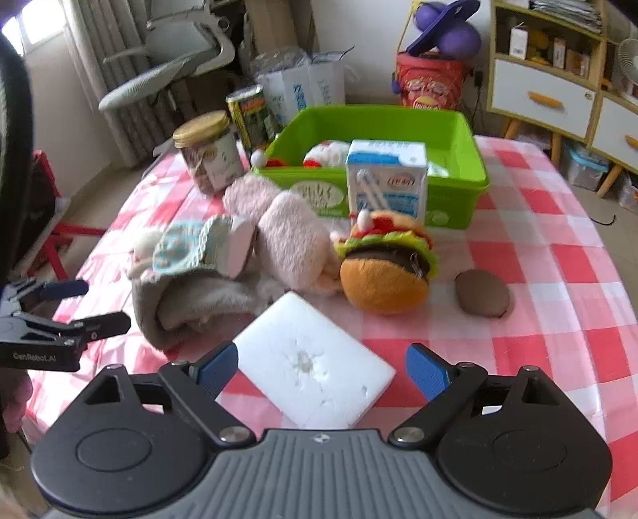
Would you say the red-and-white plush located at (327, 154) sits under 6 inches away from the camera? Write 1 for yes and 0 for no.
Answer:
0
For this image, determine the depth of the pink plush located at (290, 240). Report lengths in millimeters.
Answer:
233 millimeters
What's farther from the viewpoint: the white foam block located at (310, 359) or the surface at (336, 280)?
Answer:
The surface at (336, 280)
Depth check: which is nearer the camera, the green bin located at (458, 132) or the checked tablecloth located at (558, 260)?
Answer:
The checked tablecloth
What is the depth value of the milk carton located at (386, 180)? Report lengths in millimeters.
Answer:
218 millimeters
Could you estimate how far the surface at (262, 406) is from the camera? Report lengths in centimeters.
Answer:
20.9 centimeters
